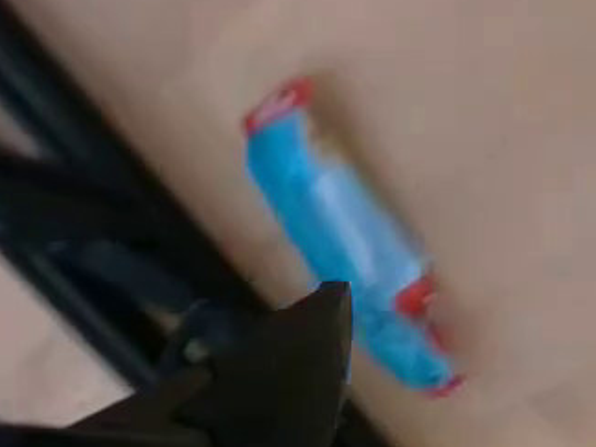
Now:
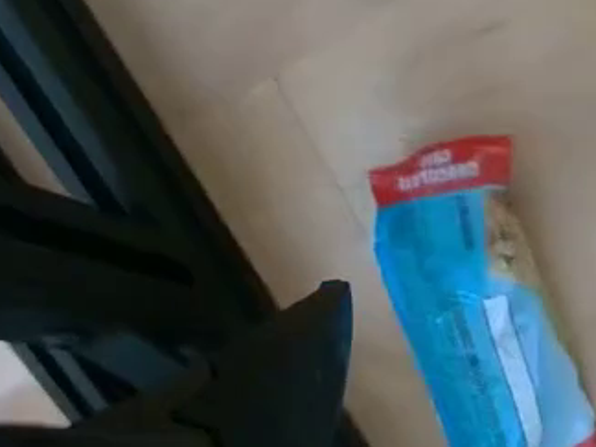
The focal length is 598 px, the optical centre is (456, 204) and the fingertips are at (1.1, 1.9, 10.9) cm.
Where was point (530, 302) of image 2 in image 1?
[345, 177]
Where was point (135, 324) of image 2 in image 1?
[107, 233]
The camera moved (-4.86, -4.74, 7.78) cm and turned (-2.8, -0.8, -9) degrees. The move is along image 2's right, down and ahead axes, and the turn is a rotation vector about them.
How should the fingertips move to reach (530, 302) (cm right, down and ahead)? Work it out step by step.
Same point in image 1: (345, 177)
Lens distortion: small
Corrected for the turn = (345, 177) rotated by (2.8, 0.8, 9) degrees = (361, 131)
Shift in y = 131 − 302 = -171 px
Pixels from centre = 131 − 204 = -73 px
Depth = (focal length × move down − pixels from centre × move ahead) / shift = (598 × (-4.74) − (-73) × 7.78) / (-171) = (-2834.52 − (-567.94)) / (-171) = -2266.58 / (-171) = 13.3 cm
Right of the camera = (x − centre x) × depth / focal length = (530 − 456) × 13.3 / 598 = 1.6 cm
Down from the camera = (y − centre y) × depth / focal length = (302 − 204) × 13.3 / 598 = 2.2 cm
From the fingertips = (right, down, depth) − fingertips = (1.6, 2.2, 13.3) − (1.1, 1.9, 10.9) = (0.5, 0.3, 2.4) cm
Between the fingers? no
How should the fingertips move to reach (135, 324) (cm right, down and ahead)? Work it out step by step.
Same point in image 1: (107, 233)
Lens distortion: small
Corrected for the turn = (107, 233) rotated by (2.8, 0.8, 9) degrees = (120, 150)
Shift in y = 150 − 324 = -174 px
Pixels from centre = 150 − 204 = -54 px
Depth = (focal length × move down − pixels from centre × move ahead) / shift = (598 × (-4.74) − (-54) × 7.78) / (-174) = (-2834.52 − (-420.12)) / (-174) = -2414.4 / (-174) = 13.9 cm
Right of the camera = (x − centre x) × depth / focal length = (135 − 456) × 13.9 / 598 = -7.5 cm
Down from the camera = (y − centre y) × depth / focal length = (324 − 204) × 13.9 / 598 = 2.8 cm
From the fingertips = (right, down, depth) − fingertips = (-7.5, 2.8, 13.9) − (1.1, 1.9, 10.9) = (-8.6, 0.9, 3.0) cm
Between the fingers? no
